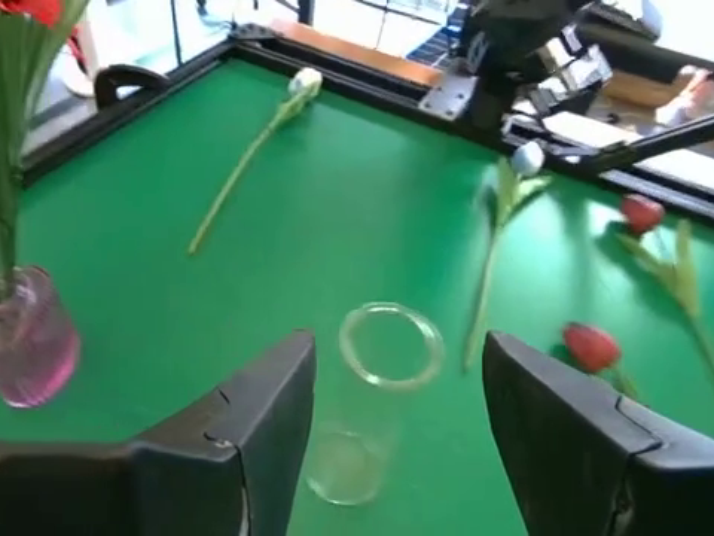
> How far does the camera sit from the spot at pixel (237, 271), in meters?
0.425m
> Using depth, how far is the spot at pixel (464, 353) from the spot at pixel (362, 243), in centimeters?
14.6cm
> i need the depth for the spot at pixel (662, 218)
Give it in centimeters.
58.7cm
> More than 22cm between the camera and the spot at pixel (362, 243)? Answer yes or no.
yes
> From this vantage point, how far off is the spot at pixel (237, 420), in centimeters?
6.6cm
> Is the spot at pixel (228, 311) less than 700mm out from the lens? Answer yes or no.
yes
